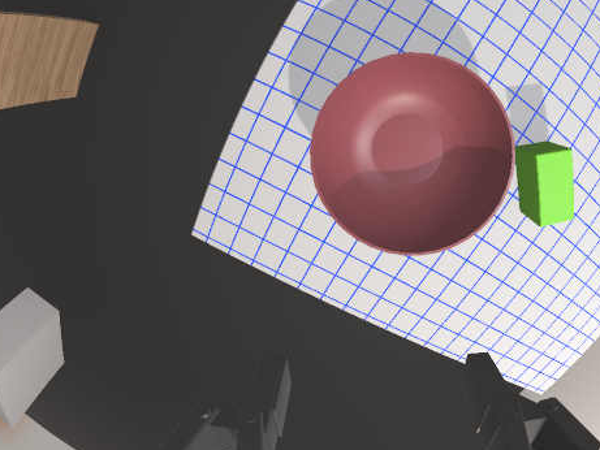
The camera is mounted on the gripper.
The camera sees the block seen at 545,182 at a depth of 26.3cm.
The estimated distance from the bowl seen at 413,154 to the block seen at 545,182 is 13.9cm.
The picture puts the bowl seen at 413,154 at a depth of 32.7cm.
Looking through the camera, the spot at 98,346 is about 192.7cm away.
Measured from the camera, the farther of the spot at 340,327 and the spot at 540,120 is the spot at 340,327.
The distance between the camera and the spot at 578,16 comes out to 23.4cm.
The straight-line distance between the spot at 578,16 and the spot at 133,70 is 151.5cm.
